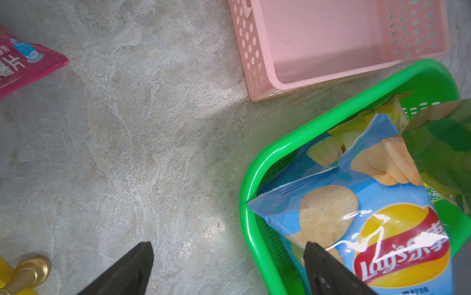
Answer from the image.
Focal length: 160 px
- To remove the part of the green basket at pixel (425, 77) from the shot by discarding one half, left or right, which half goes?
- Right.
- To reach the pink basket at pixel (311, 44) from the image centre, should the gripper move towards or away from the image's left edge?
- Away from.
